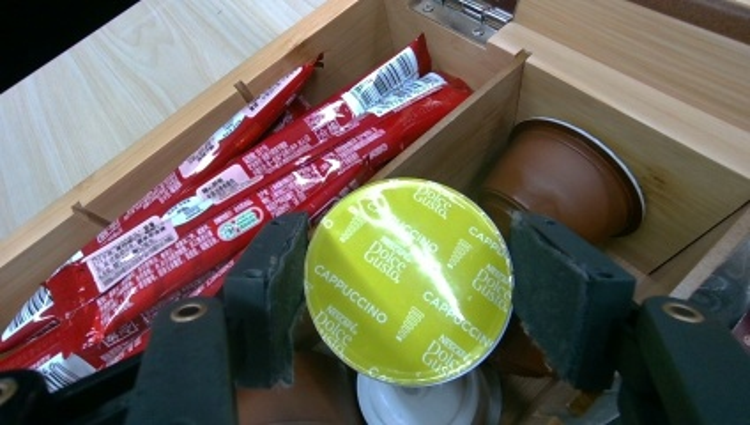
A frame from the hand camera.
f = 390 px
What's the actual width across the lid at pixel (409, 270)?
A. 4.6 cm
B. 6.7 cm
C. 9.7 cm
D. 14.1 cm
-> A
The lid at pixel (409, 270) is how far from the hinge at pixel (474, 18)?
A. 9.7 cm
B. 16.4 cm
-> A
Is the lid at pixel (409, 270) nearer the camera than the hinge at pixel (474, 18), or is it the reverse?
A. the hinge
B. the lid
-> B
